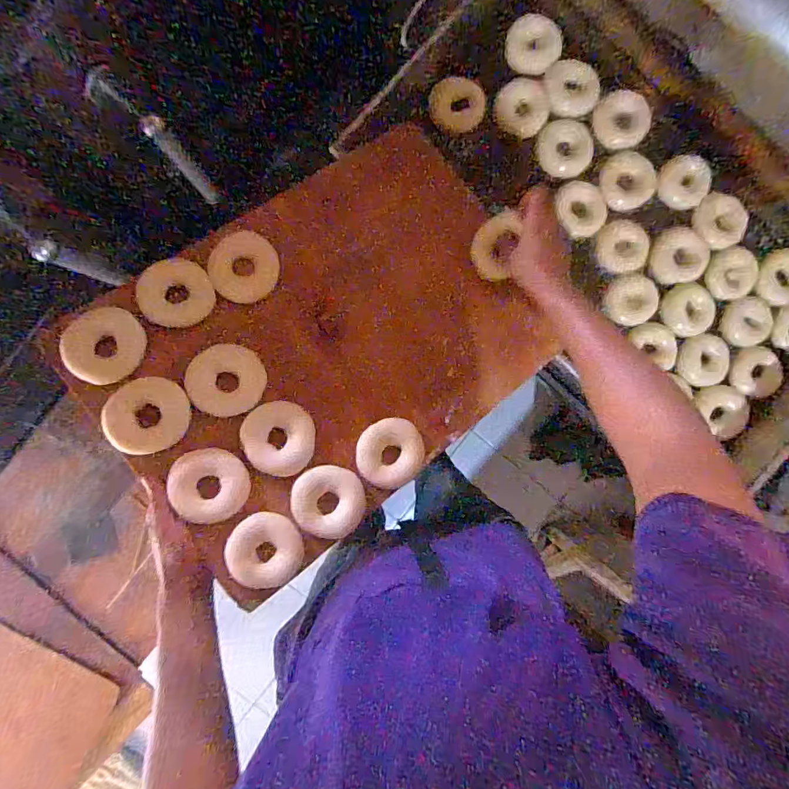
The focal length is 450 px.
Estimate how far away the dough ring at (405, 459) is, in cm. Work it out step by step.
Edge pixels: (390, 418), (390, 490)
True size ≈ 9.7 cm
Size in pixels = 490 - 418 = 72 px
Distance = focal length × true size / size in pixels = 450 × 9.7 / 72 = 60.6 cm
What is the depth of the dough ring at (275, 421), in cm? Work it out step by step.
Edge pixels: (277, 401), (277, 477)
True size ≈ 9.9 cm
Size in pixels = 477 - 401 = 76 px
Distance = focal length × true size / size in pixels = 450 × 9.9 / 76 = 58.6 cm
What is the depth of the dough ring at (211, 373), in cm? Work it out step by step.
Edge pixels: (184, 380), (267, 380)
True size ≈ 10.8 cm
Size in pixels = 267 - 184 = 83 px
Distance = focal length × true size / size in pixels = 450 × 10.8 / 83 = 58.6 cm
